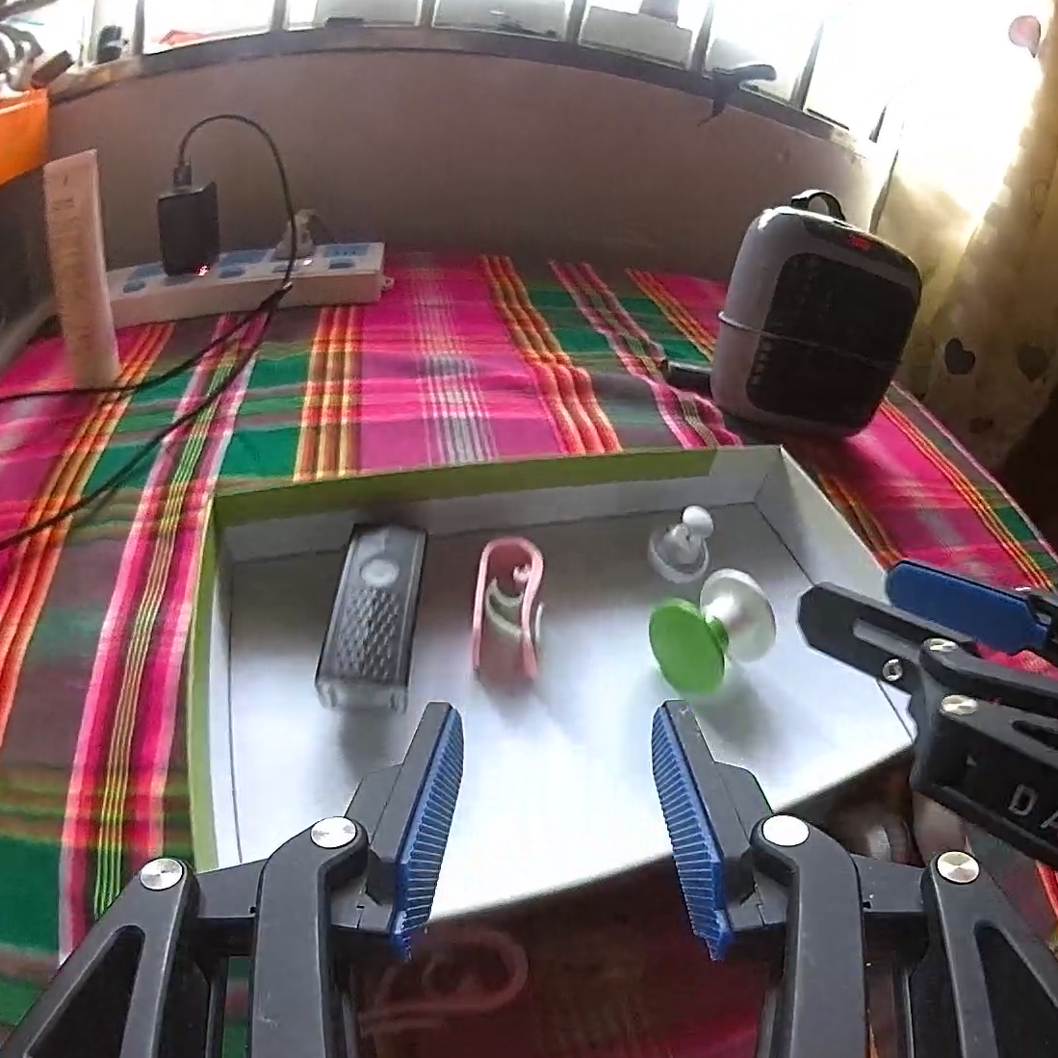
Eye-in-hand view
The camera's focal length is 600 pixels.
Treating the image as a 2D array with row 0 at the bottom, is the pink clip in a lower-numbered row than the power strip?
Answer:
Yes.
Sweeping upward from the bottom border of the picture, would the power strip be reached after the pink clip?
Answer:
Yes.
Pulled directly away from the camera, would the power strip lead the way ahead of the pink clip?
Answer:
Yes.
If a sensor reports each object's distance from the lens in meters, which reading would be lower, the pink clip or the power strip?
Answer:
The pink clip.
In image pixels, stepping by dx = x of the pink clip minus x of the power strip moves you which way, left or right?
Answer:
Right.
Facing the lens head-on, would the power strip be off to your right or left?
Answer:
Right.
